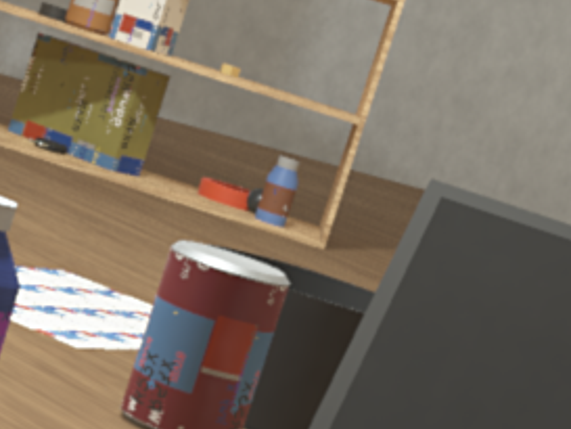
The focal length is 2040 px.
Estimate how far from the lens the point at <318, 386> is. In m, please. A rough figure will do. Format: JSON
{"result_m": 1.3}
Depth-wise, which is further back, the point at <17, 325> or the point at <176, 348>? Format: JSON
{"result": "point at <17, 325>"}
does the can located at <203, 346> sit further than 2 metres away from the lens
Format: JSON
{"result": false}
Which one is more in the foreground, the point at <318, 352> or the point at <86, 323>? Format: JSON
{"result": "point at <318, 352>"}
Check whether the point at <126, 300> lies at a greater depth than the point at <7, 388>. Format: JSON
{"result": true}
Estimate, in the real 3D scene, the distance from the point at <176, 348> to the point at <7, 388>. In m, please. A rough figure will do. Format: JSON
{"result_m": 0.1}
